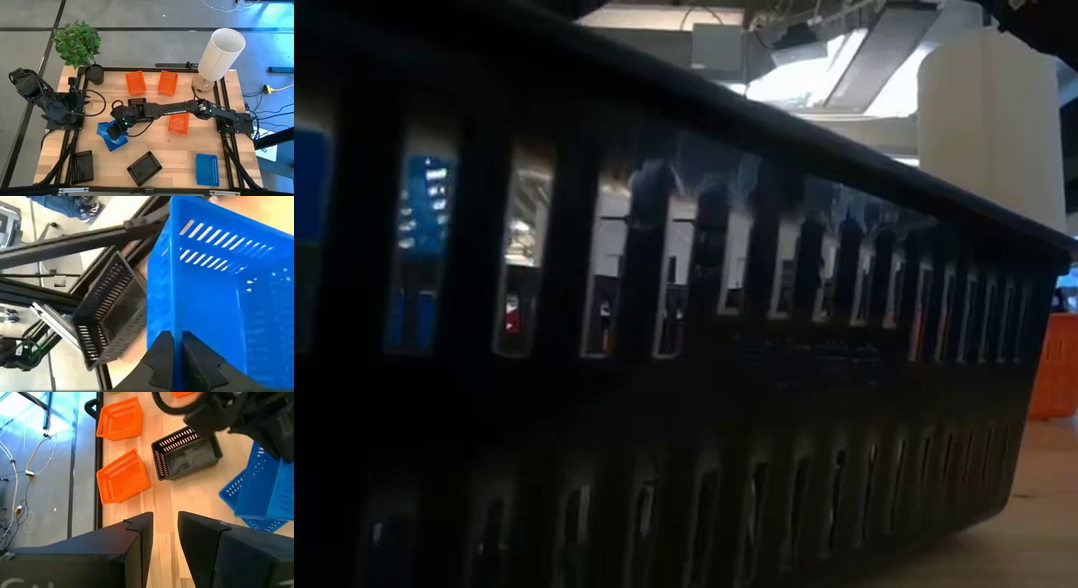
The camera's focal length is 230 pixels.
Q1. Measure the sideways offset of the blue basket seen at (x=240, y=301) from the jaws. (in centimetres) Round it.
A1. 6 right

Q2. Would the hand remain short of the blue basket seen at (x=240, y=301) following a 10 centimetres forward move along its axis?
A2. No

